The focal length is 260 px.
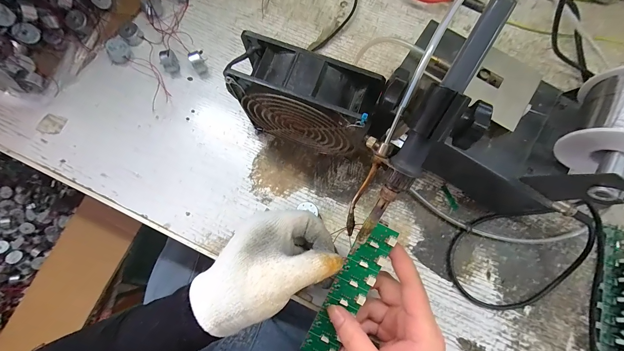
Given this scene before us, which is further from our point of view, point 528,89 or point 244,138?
point 244,138

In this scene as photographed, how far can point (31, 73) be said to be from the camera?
0.304 meters

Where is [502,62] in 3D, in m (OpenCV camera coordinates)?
(0.169, -0.100, 0.234)

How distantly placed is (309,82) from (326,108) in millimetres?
23

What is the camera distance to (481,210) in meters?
0.300

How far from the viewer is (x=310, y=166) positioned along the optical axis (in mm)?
310

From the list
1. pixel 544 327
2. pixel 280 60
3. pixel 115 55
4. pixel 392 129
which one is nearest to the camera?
pixel 392 129

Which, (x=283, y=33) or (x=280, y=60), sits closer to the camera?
(x=280, y=60)

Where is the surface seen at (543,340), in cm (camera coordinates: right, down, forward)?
(23.7, 16.9, 27.0)

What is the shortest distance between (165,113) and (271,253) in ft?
0.751

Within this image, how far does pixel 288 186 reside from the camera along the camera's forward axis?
1.000 feet

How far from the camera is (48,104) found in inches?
12.22

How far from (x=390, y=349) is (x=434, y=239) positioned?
0.424ft

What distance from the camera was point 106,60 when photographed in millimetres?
322

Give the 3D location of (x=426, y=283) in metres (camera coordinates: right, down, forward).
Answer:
(0.123, 0.116, 0.283)

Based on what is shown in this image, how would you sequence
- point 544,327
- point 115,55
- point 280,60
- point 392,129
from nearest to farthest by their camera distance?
point 392,129
point 280,60
point 544,327
point 115,55

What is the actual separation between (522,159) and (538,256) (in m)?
0.127

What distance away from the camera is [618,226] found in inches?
11.40

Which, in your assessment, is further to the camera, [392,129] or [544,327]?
[544,327]

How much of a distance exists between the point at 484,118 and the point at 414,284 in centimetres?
13.5

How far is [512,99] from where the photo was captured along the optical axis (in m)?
0.225

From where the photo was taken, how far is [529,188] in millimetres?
233

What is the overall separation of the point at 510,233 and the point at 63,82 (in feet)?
1.784
